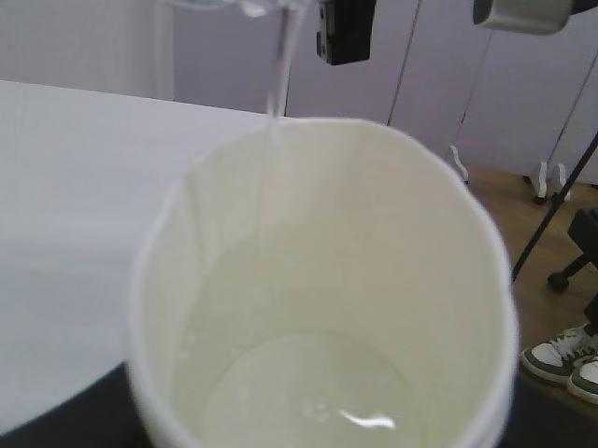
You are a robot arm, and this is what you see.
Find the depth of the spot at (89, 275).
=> 26.5 cm.
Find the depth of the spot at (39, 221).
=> 30.0 cm.
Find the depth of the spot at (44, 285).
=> 25.5 cm.
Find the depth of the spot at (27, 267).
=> 26.4 cm.
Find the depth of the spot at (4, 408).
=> 19.3 cm.
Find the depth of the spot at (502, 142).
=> 159.9 cm.
